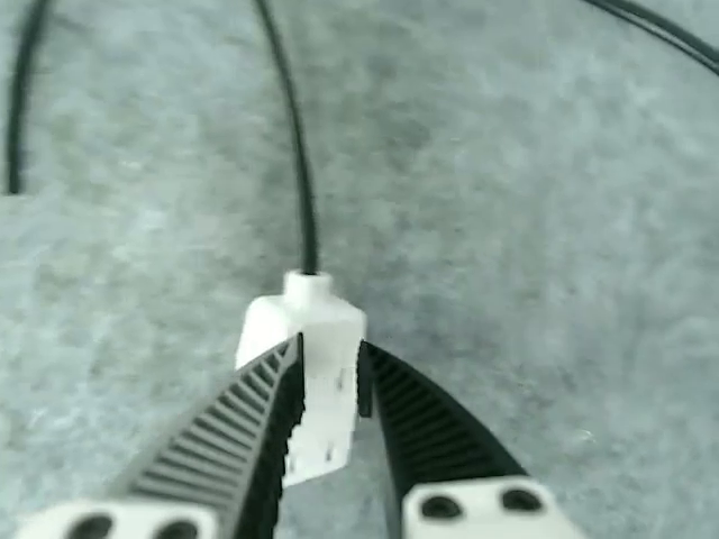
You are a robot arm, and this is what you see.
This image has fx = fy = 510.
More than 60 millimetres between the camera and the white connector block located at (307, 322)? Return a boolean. true
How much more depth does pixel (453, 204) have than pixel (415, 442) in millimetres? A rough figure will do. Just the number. 41
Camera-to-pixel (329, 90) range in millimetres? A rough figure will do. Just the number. 128
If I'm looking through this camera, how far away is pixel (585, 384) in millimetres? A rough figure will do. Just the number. 137
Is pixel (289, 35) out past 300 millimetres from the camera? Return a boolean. false
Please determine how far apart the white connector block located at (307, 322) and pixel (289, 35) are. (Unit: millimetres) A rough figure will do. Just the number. 71
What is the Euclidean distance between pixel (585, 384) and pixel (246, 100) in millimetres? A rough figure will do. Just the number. 115
